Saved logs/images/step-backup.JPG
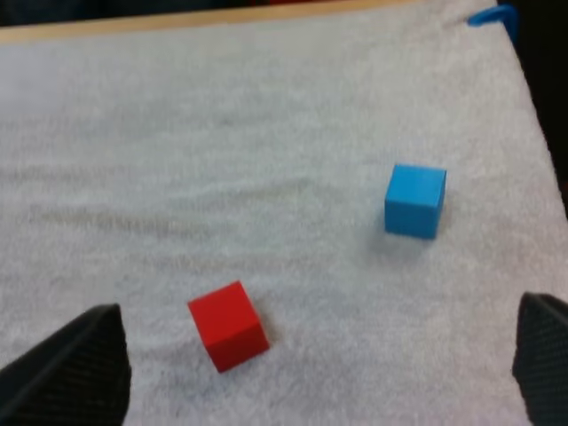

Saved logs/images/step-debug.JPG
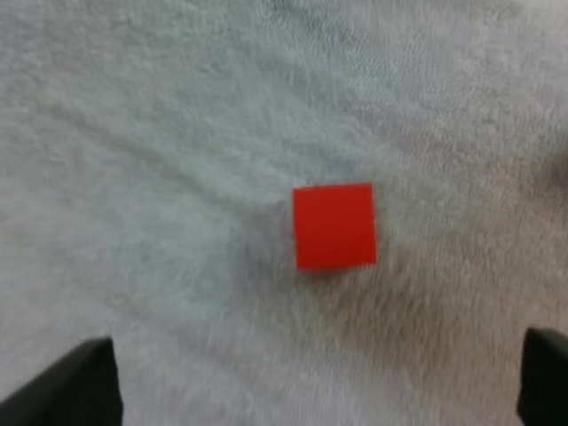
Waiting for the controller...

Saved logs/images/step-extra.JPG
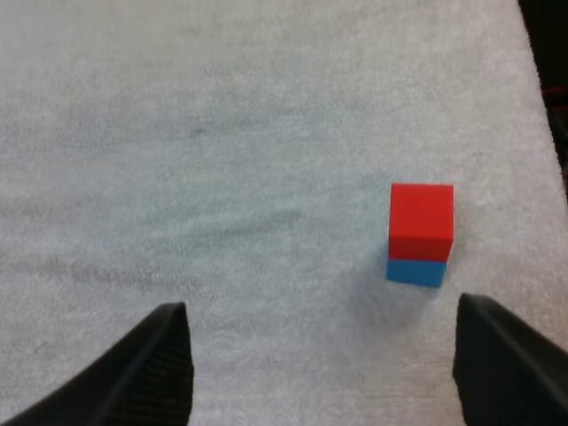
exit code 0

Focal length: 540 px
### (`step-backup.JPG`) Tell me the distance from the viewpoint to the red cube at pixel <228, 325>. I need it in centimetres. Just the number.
35.1

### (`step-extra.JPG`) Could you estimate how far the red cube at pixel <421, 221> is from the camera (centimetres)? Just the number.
33.9

